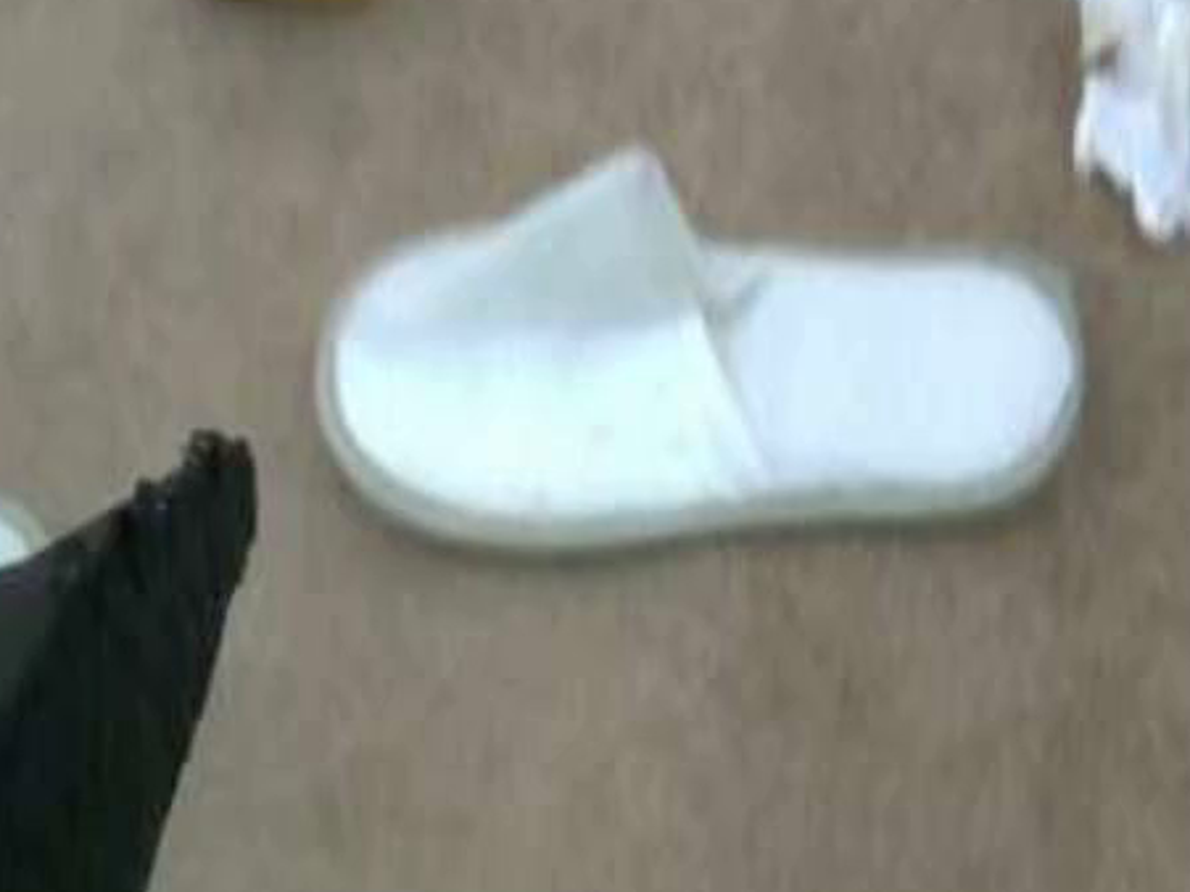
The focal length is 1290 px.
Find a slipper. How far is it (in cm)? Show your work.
Location: (560, 378)
Edge pixels: (318, 374), (1070, 308)
Span in pixels = sqrt((1070 - 318)^2 + (374 - 308)^2) = 755 px
Actual span: about 26.7 cm
Depth = focal length * actual span / span in pixels = 1290 * 26.7 / 755 = 45.6 cm
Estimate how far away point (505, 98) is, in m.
0.558
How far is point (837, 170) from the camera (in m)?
0.527
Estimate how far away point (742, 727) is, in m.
0.424
